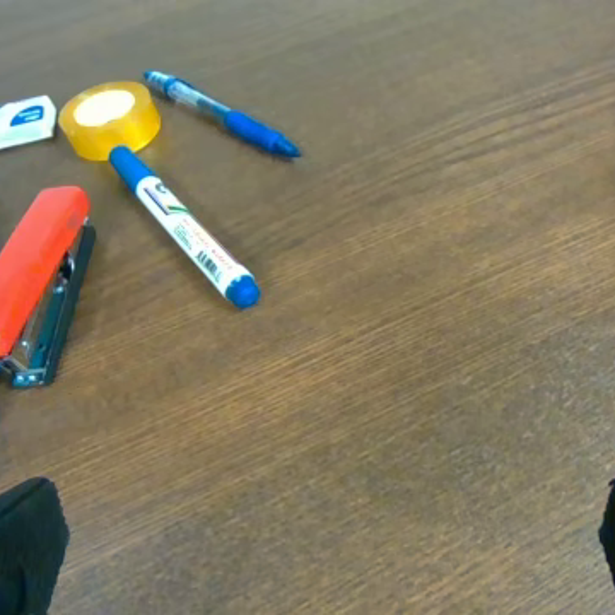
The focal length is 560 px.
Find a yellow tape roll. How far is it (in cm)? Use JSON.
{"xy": [110, 118], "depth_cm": 32.0}
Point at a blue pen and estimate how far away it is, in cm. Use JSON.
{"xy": [175, 87], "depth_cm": 35.0}
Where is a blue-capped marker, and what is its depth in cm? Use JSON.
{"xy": [228, 274], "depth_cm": 25.0}
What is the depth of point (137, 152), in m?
0.332
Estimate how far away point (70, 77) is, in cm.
38.9
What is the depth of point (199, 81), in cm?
36.8
